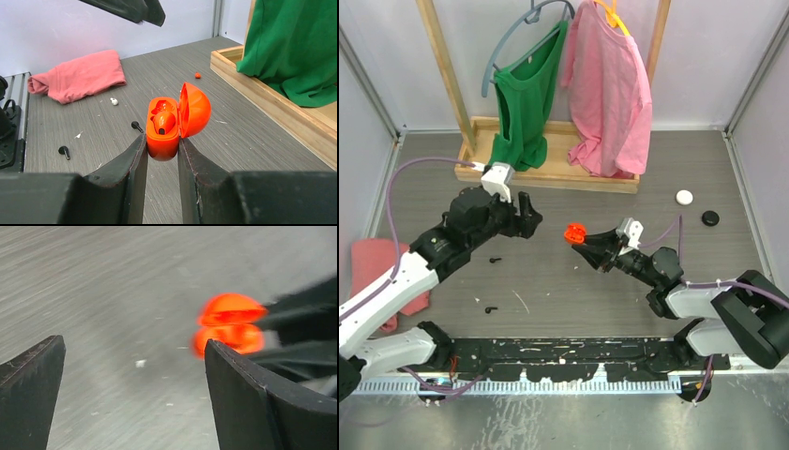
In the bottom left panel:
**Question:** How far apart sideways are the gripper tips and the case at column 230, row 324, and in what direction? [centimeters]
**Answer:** Estimate: 6.6cm right.

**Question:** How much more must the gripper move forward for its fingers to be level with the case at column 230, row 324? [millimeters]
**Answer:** Something like 46mm.

